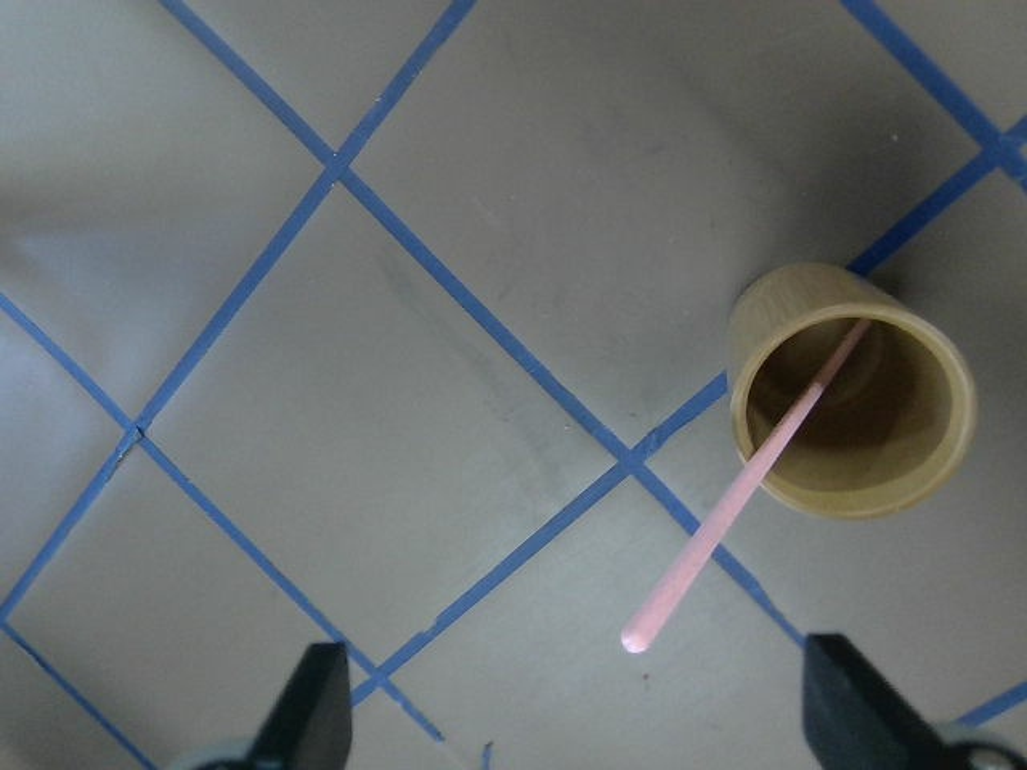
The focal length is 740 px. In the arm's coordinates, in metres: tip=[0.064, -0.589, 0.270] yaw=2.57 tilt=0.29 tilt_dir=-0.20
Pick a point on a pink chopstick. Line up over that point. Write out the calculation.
Pink chopstick: at (644, 626)
Going straight down, the gripper lands at: (667, 397)
Offset right in the image ≈ 0.009 m, ignoring height (the point only appears left of the landing spot because of the viewpoint)
Offset up in the image ≈ -0.025 m
Image right, in the arm's axes = (cos(yaw), sin(yaw)) = (cos(2.57), sin(2.57)) = (-0.841, 0.541)
Image up, in the arm's axes = (-sin(yaw), cos(yaw)) = (-0.541, -0.841)
Move = offset right · image right + offset up · image up = 0.009 · (-0.841, 0.541) + (-0.025) · (-0.541, -0.841) = (0.006, 0.026) m
Target = tip + move = (0.064, -0.589) + (0.006, 0.026) = (0.070, -0.563) m
Distance to move = √(0.006² + 0.026²) = 0.027 m
Lined up to begin with (within 0.02 m)? 0.027 ≥ 0.02, so no
